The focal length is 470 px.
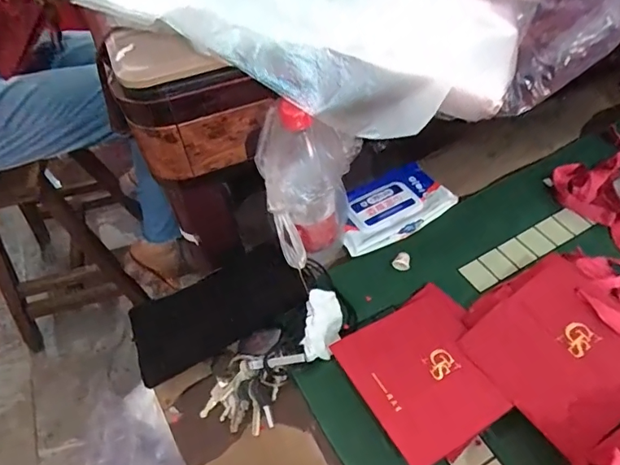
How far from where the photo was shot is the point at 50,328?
1.063 m

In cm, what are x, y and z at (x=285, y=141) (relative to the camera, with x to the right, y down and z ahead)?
(-2.4, -8.8, 45.5)

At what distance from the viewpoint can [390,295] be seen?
552mm

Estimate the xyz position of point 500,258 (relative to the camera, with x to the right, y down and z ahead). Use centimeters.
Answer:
(23.0, 3.2, 56.6)

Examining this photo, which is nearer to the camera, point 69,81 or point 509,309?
point 509,309

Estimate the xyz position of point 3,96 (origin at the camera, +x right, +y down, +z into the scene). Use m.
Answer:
(-0.482, -0.214, 0.740)

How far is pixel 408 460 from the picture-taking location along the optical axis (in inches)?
16.08

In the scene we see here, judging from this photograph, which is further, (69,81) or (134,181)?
(134,181)

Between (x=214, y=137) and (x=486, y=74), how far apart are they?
0.845 feet

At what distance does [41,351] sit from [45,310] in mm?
117

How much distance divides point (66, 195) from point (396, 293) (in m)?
0.947

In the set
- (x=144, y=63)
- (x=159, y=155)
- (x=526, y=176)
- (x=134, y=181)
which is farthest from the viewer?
(x=134, y=181)

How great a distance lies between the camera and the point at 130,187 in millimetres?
1202

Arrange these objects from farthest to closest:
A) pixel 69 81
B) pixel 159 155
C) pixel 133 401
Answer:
pixel 133 401 → pixel 69 81 → pixel 159 155

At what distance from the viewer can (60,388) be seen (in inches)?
40.57

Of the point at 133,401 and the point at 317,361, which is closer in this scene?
the point at 317,361

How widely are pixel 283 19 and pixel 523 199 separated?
1.256 ft

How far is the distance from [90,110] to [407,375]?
0.659 metres

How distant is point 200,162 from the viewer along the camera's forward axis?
0.474m

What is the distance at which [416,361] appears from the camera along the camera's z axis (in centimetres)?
46.7

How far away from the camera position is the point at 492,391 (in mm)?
446

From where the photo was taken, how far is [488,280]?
0.553 m

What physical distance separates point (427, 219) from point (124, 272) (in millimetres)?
708
